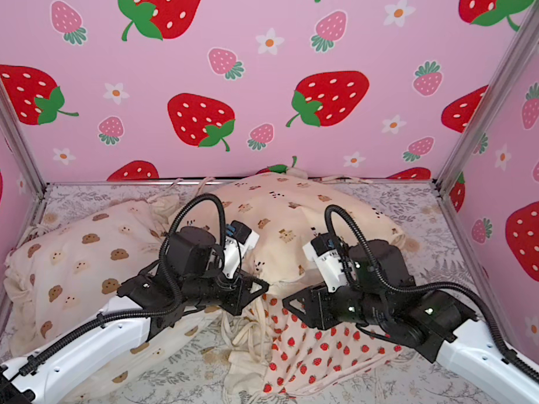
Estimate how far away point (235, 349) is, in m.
0.92
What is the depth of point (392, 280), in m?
0.57
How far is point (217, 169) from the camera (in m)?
1.25
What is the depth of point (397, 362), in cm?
90.2
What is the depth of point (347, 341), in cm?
89.2
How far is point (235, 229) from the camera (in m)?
0.70
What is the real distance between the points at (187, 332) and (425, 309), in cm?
49.4
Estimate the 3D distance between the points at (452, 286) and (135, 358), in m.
0.59
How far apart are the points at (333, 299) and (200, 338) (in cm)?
37.6
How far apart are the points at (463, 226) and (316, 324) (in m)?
0.78
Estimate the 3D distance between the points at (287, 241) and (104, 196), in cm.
62.4
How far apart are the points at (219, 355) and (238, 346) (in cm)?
4.5
